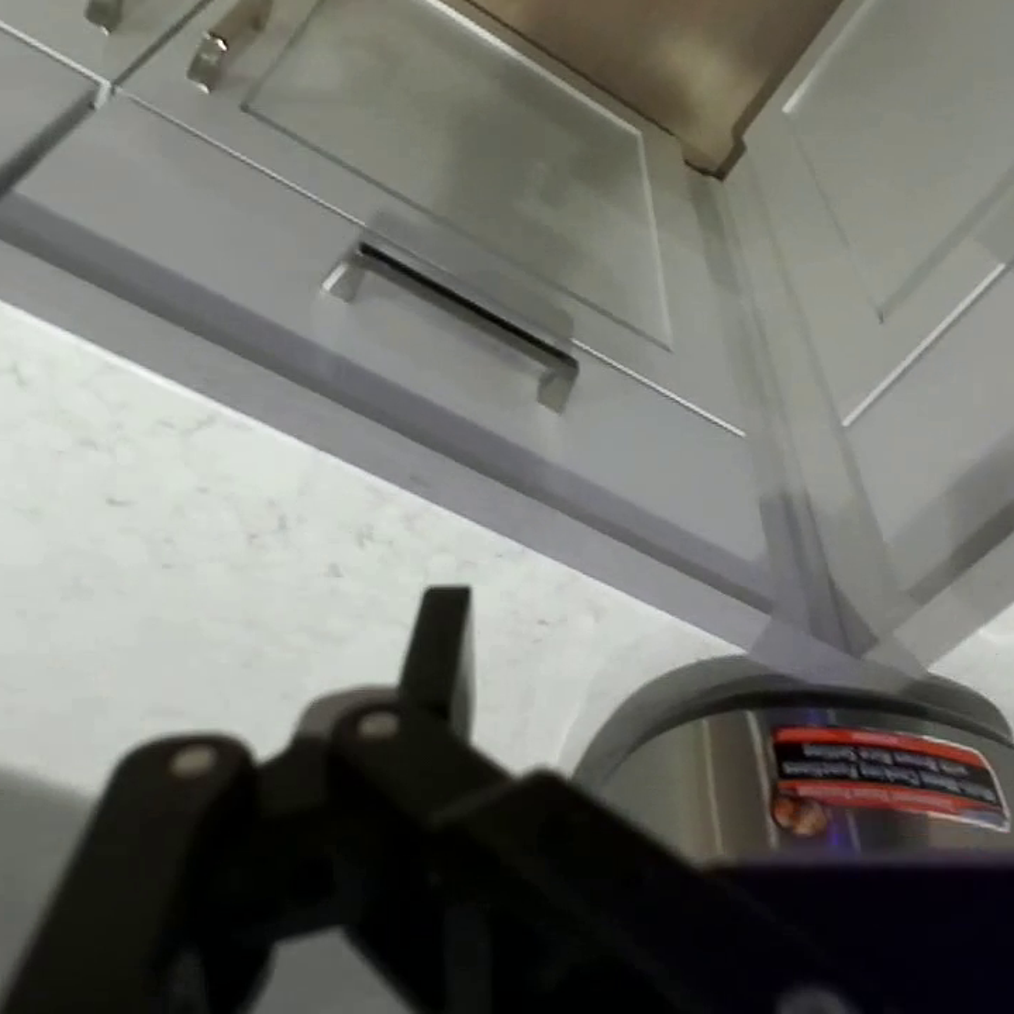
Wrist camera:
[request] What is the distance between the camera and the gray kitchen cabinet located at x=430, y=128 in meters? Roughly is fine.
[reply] About 0.75 m from the camera.
